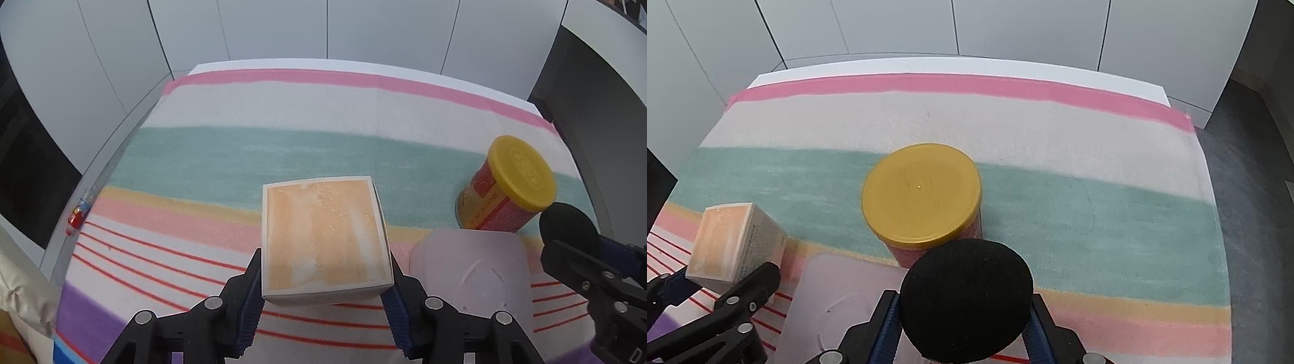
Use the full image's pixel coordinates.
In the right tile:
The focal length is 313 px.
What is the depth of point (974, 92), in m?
0.267
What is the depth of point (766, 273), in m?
0.154
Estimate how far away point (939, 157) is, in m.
0.149
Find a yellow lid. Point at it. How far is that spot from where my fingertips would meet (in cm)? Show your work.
Where the fingertips would meet: pixel (961, 305), depth ~ 12.9 cm
Yellow lid: pixel (921, 192), depth ~ 13.9 cm
Forward = object depth - fingertip depth = 13.9 - 12.9 = 1.0 cm
Right of the fingertips ~ -1.8 cm
Down from the fingertips ~ -4.9 cm
Distance = sqrt(forward**2 + right**2 + down**2) = sqrt(1.0**2 + (-1.8)**2 + (-4.9)**2) = 5.3 cm
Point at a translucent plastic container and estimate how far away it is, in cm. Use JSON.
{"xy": [834, 301], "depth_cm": 15.4}
